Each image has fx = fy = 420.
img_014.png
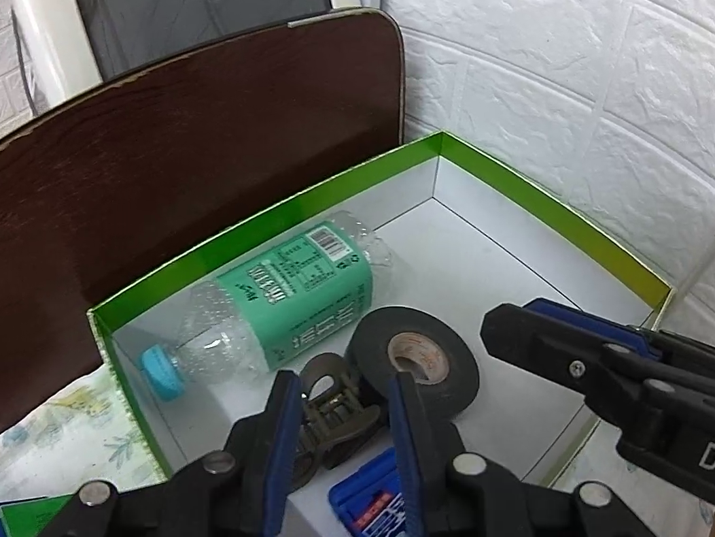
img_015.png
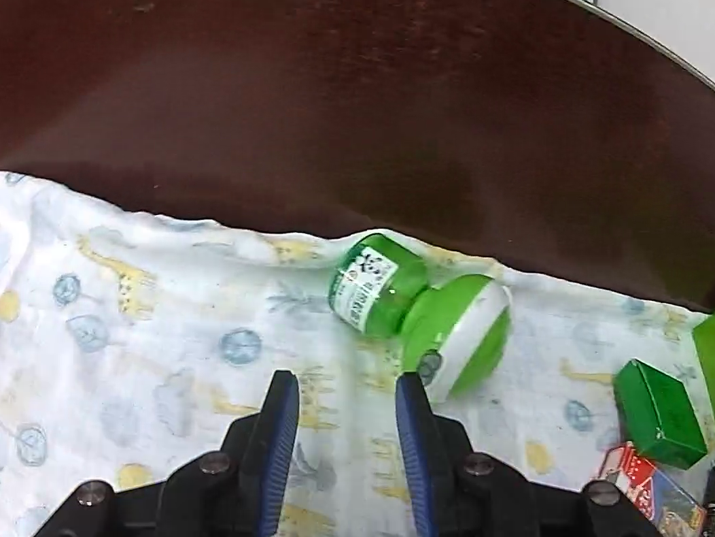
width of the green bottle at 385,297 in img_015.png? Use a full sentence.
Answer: The span of the green bottle at 385,297 in img_015.png from edge to edge is 0.036 metres.
